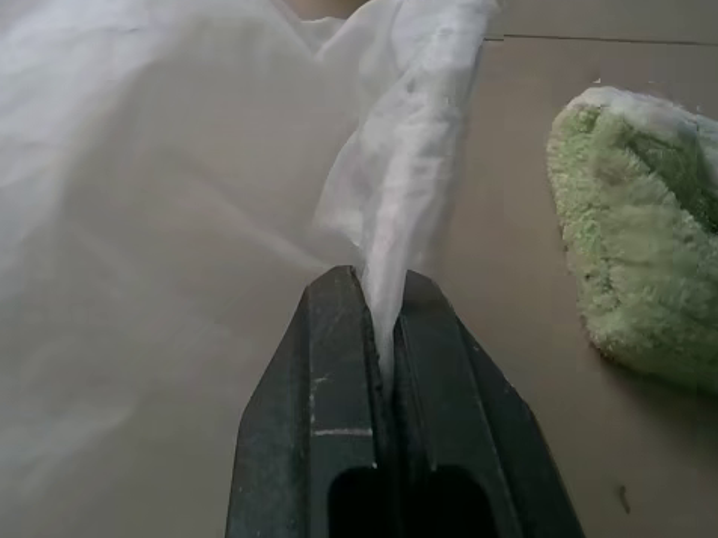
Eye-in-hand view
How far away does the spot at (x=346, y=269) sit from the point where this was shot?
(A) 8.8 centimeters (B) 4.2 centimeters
(A)
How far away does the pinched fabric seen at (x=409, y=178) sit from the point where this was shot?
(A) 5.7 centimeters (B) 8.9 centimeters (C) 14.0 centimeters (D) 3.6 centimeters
(B)
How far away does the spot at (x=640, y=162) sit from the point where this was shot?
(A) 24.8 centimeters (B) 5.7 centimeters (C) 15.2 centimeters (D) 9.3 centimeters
(A)
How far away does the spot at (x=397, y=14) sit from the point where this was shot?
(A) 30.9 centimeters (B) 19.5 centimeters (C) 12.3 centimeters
(C)
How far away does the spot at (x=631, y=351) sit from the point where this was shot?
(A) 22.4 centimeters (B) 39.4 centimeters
(A)
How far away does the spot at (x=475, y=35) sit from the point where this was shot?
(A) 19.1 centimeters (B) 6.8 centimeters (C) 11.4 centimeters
(C)
